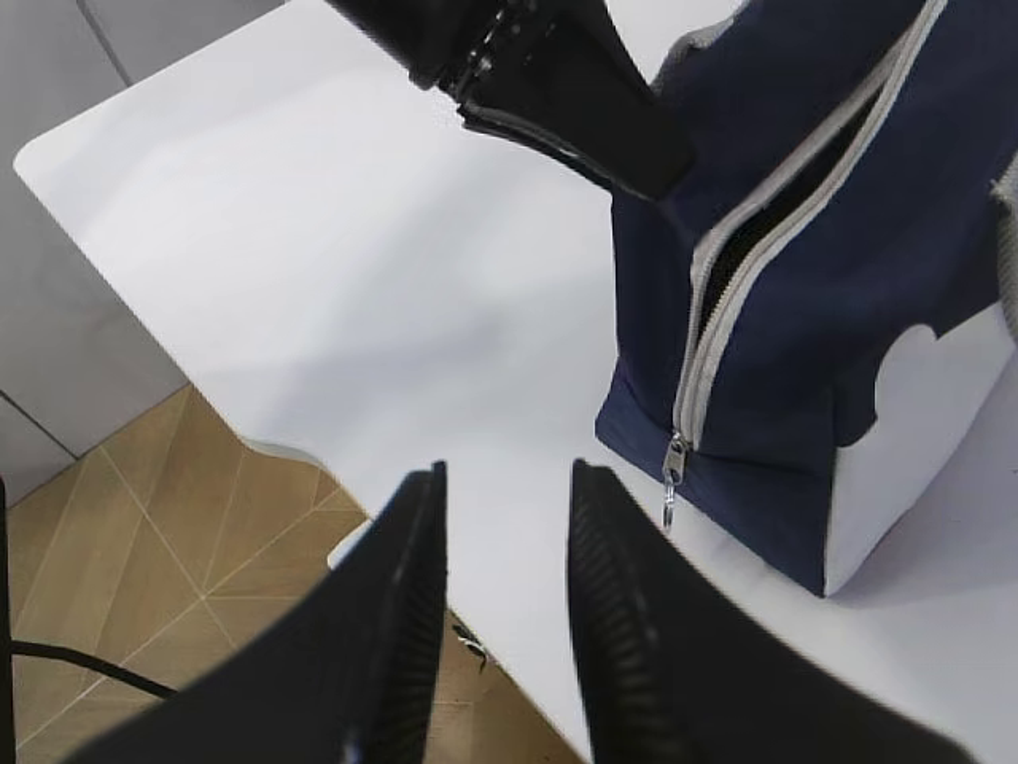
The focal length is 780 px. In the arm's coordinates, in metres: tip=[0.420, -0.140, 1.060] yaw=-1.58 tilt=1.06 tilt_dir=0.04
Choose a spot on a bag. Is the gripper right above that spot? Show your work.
Bag: pixel (812, 319)
Where the gripper would land: below the image
Gap right in the image ≈ 0.090 m
Gap up in the image ≈ 0.098 m
Image right, in the arm's axes = (cos(yaw), sin(yaw)) = (cos(-1.58), sin(-1.58)) = (-0.009, -1.000)
Image up, in the arm's axes = (-sin(yaw), cos(yaw)) = (1.000, -0.009)
Move = gap right * image right + gap up * image up = 0.090 * (-0.009, -1.000) + 0.098 * (1.000, -0.009) = (0.097, -0.091) m
New position = tip + move = (0.420, -0.140) + (0.097, -0.091) = (0.517, -0.231) m
Length of the move = sqrt(0.097^2 + (-0.091)^2) = 0.133 m
Lined up (within 0.02 m)? 0.133 >= 0.02, so no
